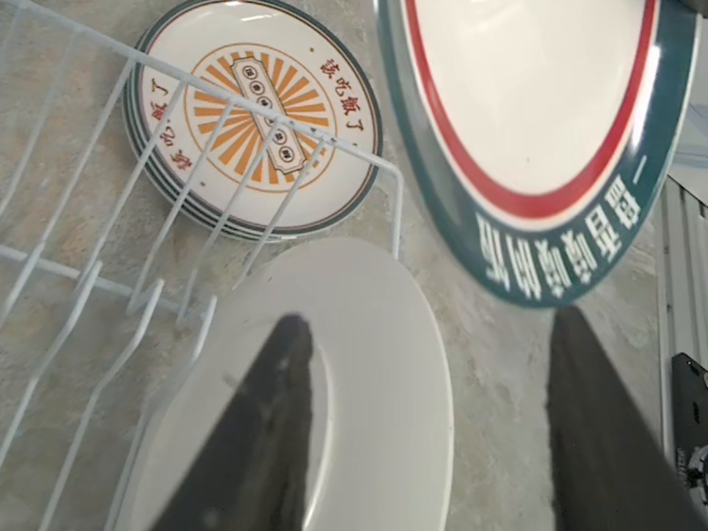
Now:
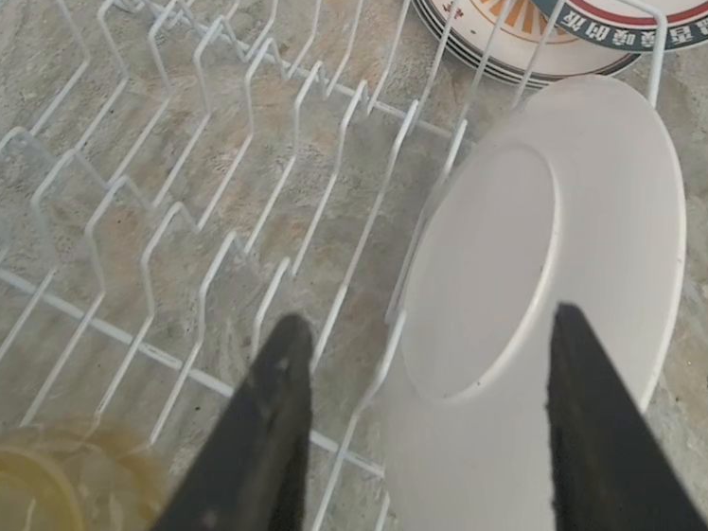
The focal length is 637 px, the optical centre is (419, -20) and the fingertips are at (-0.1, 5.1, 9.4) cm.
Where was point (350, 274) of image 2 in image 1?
[54, 503]
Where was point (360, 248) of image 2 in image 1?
[67, 466]
